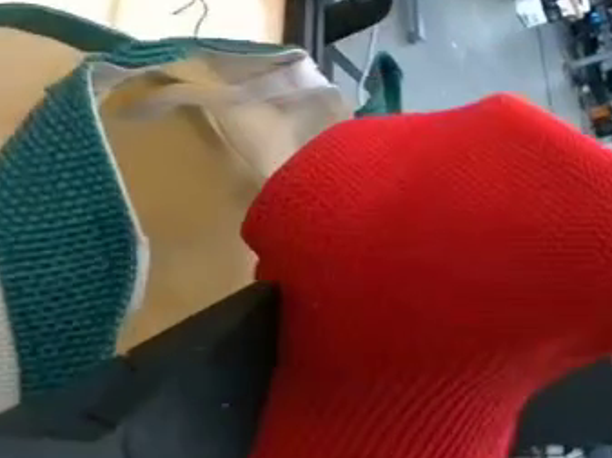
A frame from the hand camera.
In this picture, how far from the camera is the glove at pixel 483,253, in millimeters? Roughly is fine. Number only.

81

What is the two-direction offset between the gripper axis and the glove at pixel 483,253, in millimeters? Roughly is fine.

right: 2, up: 21

